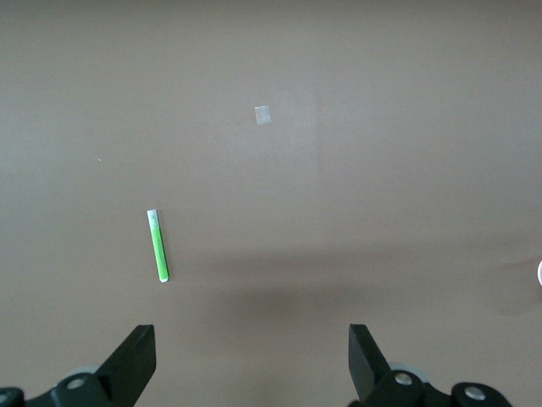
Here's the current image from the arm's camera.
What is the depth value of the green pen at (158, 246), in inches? About 23.3 inches
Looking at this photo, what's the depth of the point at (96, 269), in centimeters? About 60.7 centimeters
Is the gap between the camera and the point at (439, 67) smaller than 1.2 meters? Yep
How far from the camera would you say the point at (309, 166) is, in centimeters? About 57.0 centimeters
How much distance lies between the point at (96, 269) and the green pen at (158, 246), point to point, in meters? About 0.132 meters
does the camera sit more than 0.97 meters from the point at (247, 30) Nope
